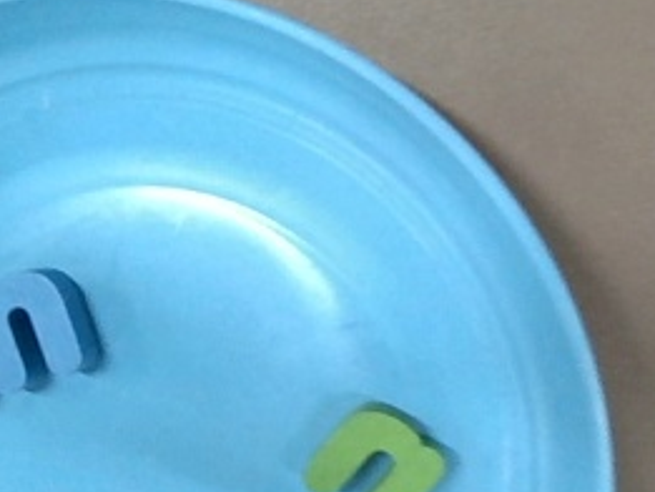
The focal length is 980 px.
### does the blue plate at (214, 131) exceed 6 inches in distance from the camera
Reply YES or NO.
YES

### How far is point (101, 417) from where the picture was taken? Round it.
8 inches

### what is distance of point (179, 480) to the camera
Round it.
8 inches

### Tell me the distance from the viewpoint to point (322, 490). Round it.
8 inches

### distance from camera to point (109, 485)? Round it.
9 inches

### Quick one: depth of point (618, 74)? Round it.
8 inches

